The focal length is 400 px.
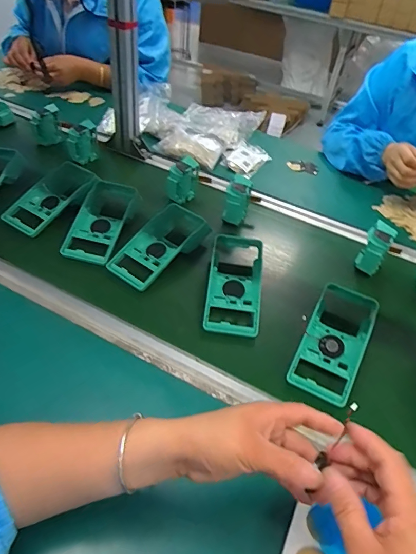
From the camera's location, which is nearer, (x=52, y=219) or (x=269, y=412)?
(x=269, y=412)

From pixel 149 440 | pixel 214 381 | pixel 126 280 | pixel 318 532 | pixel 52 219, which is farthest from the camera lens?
pixel 52 219

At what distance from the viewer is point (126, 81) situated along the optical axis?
2.741ft

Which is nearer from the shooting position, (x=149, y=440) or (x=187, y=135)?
(x=149, y=440)

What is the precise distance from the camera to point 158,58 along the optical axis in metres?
1.159

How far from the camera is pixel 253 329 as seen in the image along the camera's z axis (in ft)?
1.909

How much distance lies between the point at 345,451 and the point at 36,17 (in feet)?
4.457

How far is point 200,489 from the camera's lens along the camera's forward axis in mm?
447

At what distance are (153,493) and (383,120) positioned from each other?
928mm

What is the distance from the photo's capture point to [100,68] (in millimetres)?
1158

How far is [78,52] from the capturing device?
4.018 feet

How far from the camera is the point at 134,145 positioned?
0.933 metres

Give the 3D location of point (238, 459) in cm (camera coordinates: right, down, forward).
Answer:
(2.3, 14.1, 31.0)

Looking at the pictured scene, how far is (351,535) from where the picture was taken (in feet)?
0.864

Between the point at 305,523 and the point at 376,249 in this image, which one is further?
the point at 376,249

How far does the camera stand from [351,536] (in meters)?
0.263

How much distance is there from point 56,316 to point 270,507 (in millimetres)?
368

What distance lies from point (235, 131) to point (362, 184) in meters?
0.336

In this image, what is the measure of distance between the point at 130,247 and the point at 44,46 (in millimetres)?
1006

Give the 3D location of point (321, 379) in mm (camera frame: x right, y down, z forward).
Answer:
(150, 137, 535)

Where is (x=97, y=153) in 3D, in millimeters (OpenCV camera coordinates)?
(-252, -284, 921)

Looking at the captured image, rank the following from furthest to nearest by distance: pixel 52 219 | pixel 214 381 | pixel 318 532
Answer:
pixel 52 219 → pixel 214 381 → pixel 318 532

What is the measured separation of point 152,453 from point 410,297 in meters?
0.545
